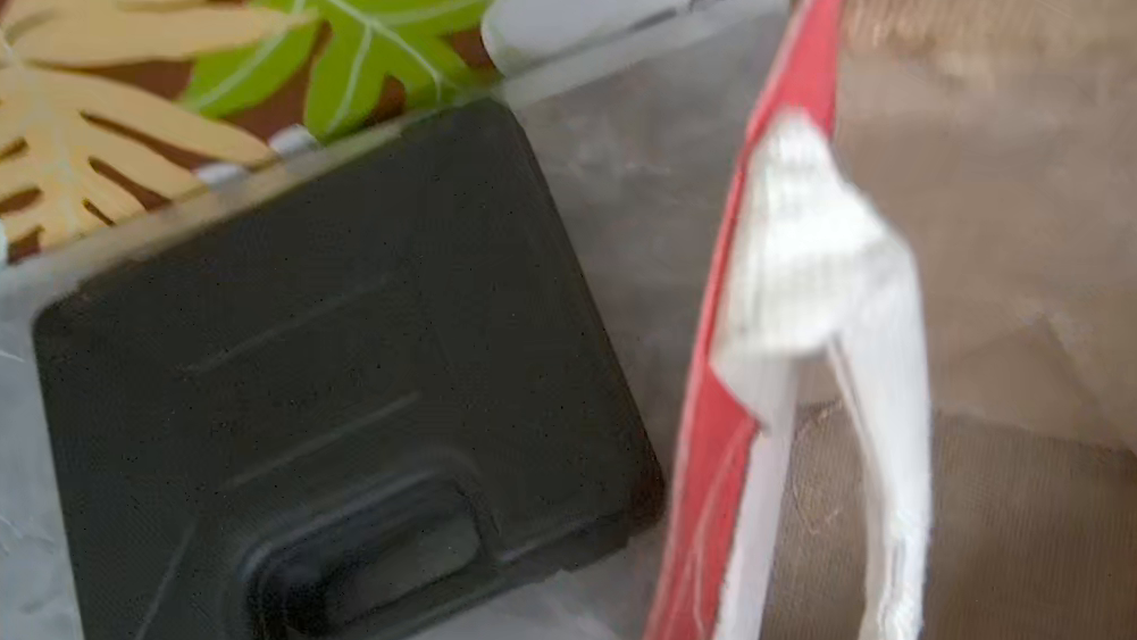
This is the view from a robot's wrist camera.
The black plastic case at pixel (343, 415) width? ~22.8 cm
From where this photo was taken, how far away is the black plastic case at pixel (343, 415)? ~30.0 cm
